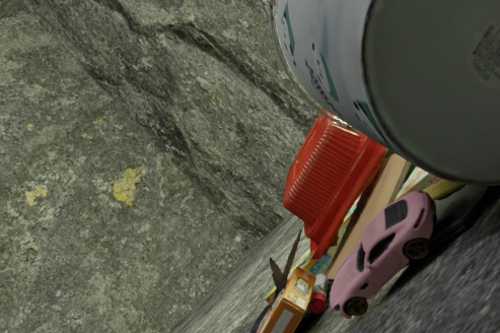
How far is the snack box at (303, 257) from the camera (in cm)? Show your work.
Opposite edges: (352, 207), (266, 301)
True size ≈ 15.7 cm
Size in the image = √((352 − 266)² + (301 − 207)²) = 127 px
Focal length ≈ 930 px
Depth = focal length × true size / size in the image = 930 × 15.7 / 127 = 115.0 cm
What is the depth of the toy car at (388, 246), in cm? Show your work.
Opposite edges: (327, 305), (434, 203)
True size ≈ 11.4 cm
Size in the image = √((434 − 327)² + (305 − 203)²) = 148 px
Depth = focal length × true size / size in the image = 930 × 11.4 / 148 = 71.6 cm
